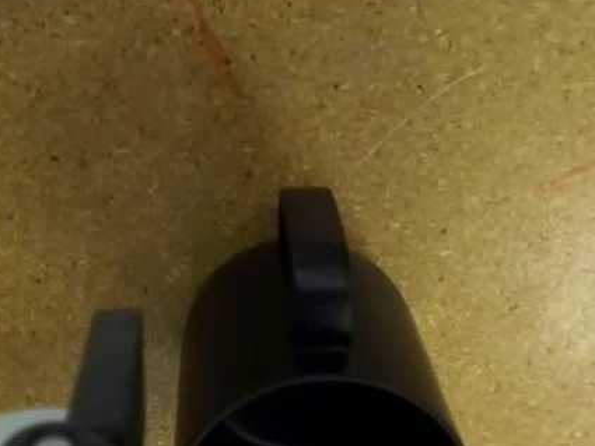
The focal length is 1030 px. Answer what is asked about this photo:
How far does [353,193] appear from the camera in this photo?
350 millimetres

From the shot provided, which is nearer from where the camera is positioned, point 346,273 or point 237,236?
point 346,273

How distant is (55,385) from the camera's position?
372 mm

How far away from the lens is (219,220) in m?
0.350

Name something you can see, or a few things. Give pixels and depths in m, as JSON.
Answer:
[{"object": "mug", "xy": [238, 332], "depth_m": 0.289}]

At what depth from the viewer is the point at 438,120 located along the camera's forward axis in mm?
341

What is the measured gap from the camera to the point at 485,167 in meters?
0.349

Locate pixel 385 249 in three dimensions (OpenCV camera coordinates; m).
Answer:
(0.030, 0.009, 0.359)

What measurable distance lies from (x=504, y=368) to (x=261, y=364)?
146 millimetres

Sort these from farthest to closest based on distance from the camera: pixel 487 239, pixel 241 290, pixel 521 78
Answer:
pixel 487 239
pixel 521 78
pixel 241 290

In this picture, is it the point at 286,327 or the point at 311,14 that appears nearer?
the point at 286,327

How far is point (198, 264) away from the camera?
357 millimetres

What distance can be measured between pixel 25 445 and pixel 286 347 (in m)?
0.157

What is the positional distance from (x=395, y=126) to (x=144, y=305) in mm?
108

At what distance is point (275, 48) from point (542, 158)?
9.8 centimetres

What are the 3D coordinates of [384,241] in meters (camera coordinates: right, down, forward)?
(0.030, 0.006, 0.358)

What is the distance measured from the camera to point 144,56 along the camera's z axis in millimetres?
325

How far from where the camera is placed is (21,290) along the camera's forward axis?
1.166ft
